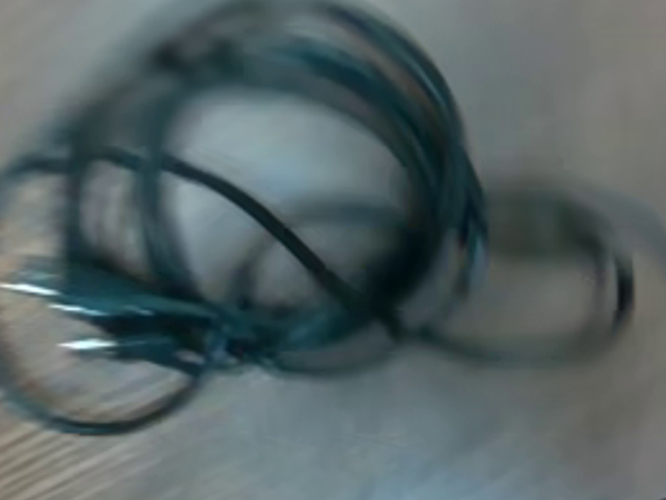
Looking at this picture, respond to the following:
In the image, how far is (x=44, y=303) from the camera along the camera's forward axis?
0.288m

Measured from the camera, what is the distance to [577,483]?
29.8cm

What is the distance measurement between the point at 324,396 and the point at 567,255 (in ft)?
0.313

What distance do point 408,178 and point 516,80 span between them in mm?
48

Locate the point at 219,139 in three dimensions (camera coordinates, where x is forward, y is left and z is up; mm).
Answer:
(285, 40, 38)

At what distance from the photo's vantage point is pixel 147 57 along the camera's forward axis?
28.2 centimetres

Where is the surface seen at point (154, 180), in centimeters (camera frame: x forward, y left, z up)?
(28.5, 6.2, 2.4)

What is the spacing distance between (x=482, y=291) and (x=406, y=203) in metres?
0.040

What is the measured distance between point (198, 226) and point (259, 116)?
44 mm

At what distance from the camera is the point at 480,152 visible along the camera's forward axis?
287 millimetres

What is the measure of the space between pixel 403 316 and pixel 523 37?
10.2 cm

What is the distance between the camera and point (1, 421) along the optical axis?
0.956ft

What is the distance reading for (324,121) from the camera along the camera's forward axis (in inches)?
11.22

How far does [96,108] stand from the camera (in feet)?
0.927

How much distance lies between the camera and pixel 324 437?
0.294 metres

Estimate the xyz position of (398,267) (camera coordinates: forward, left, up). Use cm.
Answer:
(29.0, -2.2, -0.6)

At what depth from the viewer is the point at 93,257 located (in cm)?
28.7

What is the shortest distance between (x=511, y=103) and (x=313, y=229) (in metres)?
0.078
